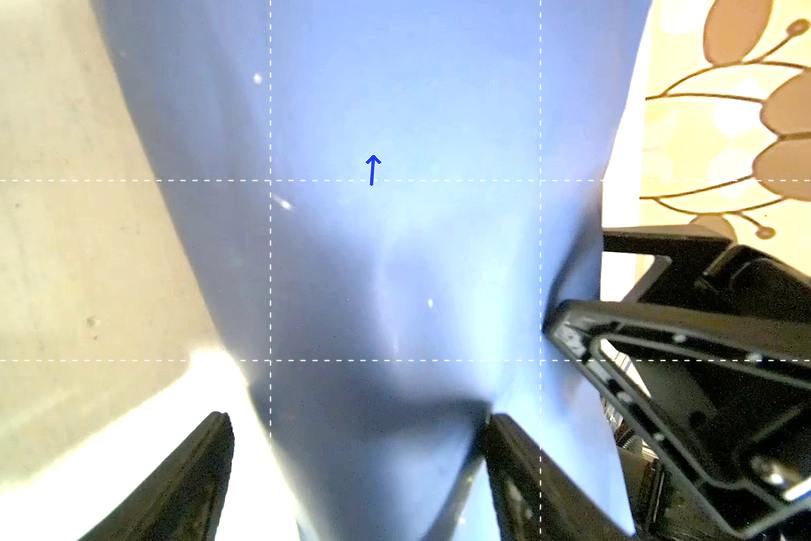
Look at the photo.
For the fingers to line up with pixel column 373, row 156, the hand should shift 2 millimetres right.
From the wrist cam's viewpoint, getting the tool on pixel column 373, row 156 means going up.
